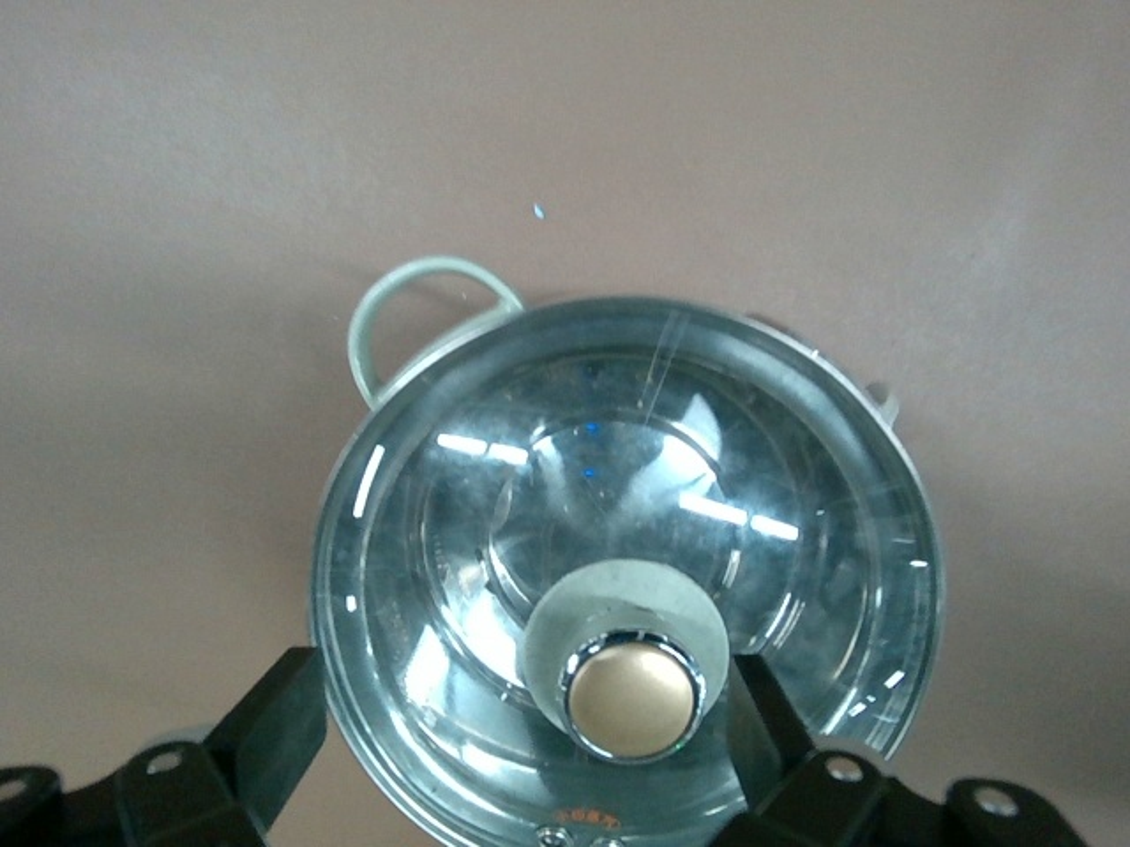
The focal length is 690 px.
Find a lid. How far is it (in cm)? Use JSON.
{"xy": [680, 436], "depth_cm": 34.1}
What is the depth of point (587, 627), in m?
0.21
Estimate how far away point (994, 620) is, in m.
0.39
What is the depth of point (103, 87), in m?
0.36
